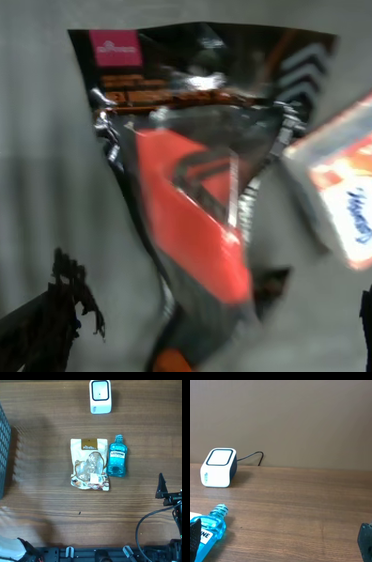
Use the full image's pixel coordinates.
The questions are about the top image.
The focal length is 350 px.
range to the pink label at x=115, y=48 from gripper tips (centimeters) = 9.1
